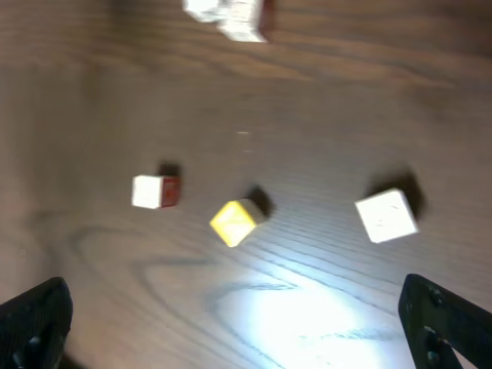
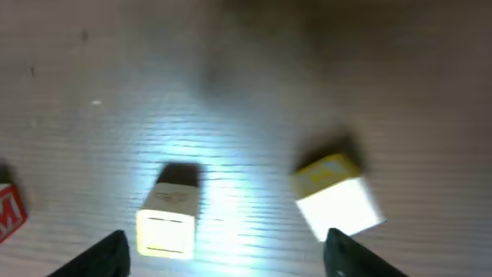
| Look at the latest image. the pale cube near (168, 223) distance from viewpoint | 0.148 meters. |
